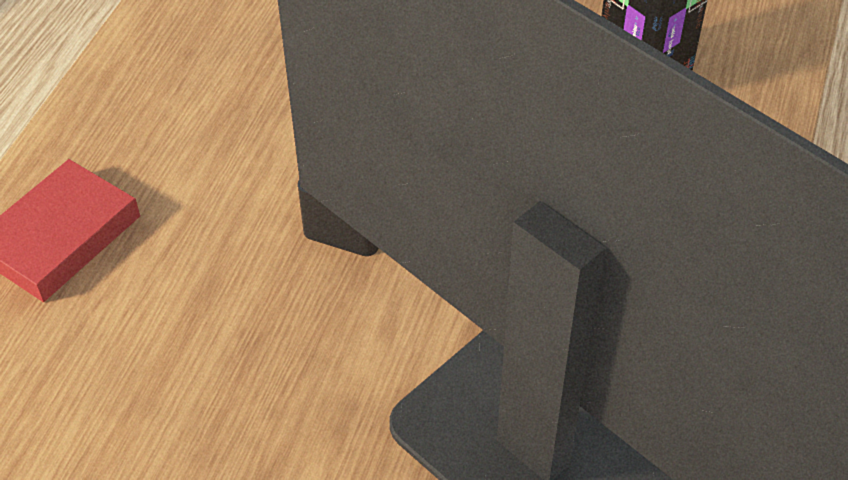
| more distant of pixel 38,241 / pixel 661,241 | Pixel 38,241 |
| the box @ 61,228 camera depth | 113.4 cm |
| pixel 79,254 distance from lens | 112.5 cm |
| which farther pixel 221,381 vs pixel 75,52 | Pixel 75,52 |
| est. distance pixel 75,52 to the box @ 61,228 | 138.7 cm |
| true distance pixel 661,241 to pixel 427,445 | 33.8 cm |
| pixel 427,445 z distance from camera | 101.0 cm |
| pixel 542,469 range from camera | 98.1 cm |
